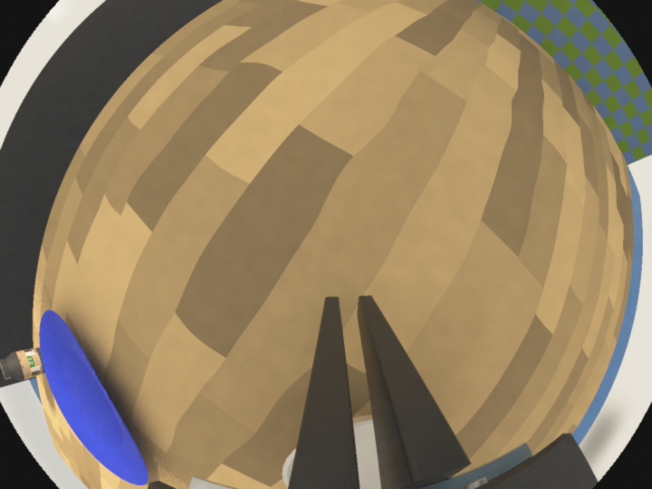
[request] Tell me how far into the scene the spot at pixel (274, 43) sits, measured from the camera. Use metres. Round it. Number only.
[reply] 0.15
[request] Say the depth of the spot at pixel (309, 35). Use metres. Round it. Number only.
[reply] 0.15
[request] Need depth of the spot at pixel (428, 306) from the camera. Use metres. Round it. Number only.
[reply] 0.13
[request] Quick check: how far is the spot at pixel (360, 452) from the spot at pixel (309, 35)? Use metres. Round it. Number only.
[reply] 0.35
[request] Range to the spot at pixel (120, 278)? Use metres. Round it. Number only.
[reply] 0.13
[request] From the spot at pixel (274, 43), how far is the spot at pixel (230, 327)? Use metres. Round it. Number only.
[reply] 0.24
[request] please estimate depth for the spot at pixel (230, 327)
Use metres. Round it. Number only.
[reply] 0.12
